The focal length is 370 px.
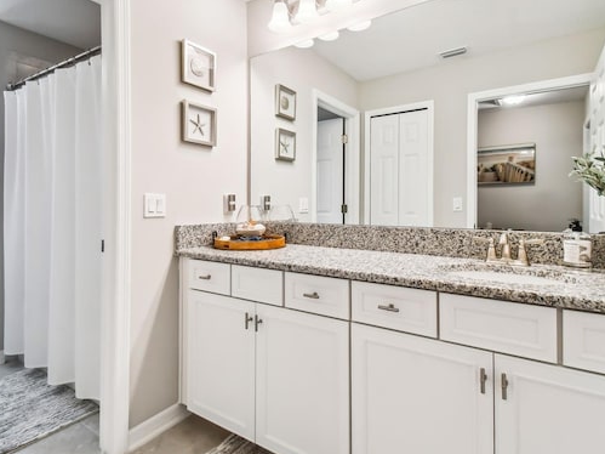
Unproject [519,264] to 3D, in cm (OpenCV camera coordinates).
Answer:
(85, 14, 146)

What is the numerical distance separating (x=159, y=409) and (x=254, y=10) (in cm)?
232

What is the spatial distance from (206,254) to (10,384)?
1692mm

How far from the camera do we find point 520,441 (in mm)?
1027

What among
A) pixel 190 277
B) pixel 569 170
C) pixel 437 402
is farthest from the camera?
pixel 190 277

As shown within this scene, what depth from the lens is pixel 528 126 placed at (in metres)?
1.51

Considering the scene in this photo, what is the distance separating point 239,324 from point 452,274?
0.91 m

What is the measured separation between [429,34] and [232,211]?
4.58ft

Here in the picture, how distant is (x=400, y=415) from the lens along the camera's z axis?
1216 mm

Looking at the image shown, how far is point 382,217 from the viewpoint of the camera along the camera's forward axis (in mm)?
1883

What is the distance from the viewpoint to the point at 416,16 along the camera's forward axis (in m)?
1.71

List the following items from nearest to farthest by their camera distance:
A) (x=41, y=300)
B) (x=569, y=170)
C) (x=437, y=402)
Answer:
(x=437, y=402) → (x=569, y=170) → (x=41, y=300)

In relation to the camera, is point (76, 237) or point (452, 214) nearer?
point (452, 214)

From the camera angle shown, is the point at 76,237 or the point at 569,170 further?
the point at 76,237

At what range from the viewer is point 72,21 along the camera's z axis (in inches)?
98.8

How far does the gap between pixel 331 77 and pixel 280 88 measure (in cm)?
35

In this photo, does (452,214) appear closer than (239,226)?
Yes

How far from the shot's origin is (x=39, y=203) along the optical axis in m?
2.34

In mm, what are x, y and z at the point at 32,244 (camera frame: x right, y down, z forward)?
(-1739, 112, 2344)

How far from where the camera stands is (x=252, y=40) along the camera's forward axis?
7.39ft

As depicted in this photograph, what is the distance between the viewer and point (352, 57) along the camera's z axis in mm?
1940

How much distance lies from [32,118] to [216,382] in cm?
204

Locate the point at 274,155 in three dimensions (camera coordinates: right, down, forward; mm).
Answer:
(-176, -444, 2282)
